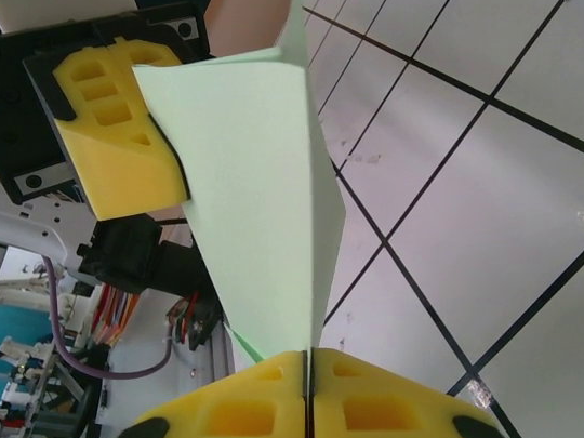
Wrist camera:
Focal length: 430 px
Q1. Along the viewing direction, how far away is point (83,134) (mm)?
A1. about 121 millimetres

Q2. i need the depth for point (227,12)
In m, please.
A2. about 0.674 metres

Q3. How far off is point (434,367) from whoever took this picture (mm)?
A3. about 201 millimetres

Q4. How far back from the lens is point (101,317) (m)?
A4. about 0.974 metres

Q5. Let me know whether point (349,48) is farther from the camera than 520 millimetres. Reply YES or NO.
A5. NO

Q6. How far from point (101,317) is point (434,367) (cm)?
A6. about 93.3 centimetres

